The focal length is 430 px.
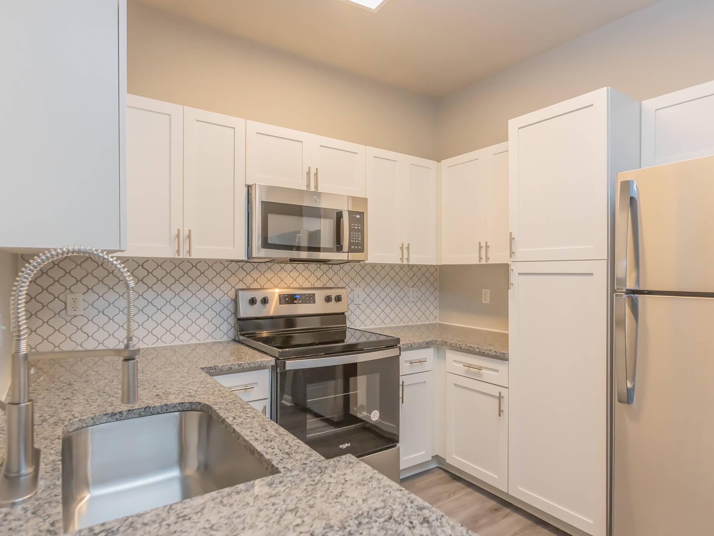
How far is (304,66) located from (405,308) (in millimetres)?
1894

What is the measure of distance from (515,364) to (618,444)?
0.58 metres

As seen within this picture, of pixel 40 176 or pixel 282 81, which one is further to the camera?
pixel 282 81

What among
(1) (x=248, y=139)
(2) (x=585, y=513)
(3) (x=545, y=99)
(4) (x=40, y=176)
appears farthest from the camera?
(3) (x=545, y=99)

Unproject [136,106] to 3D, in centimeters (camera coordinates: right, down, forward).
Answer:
(-104, -76, 202)

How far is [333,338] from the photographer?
249cm

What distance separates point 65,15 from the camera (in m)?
1.16

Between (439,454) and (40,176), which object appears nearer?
(40,176)

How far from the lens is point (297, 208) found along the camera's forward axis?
7.88 feet

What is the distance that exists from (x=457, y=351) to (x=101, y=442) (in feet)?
6.46

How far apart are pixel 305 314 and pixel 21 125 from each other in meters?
1.83

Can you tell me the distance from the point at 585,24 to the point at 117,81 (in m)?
2.54

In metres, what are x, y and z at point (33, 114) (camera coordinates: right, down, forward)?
(-0.84, -0.40, 1.11)

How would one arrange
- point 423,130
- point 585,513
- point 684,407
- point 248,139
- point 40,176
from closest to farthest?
point 40,176 < point 684,407 < point 585,513 < point 248,139 < point 423,130

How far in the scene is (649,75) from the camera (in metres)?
2.34

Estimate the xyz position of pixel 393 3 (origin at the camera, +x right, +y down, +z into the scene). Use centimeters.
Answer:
(19, -141, 230)

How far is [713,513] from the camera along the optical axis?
1.50 metres

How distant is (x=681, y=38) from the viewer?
7.30ft

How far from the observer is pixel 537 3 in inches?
90.6

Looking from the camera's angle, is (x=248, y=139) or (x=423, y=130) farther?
(x=423, y=130)

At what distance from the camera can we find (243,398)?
2008mm

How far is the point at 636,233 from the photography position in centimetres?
174

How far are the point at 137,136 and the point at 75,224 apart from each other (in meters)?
1.01
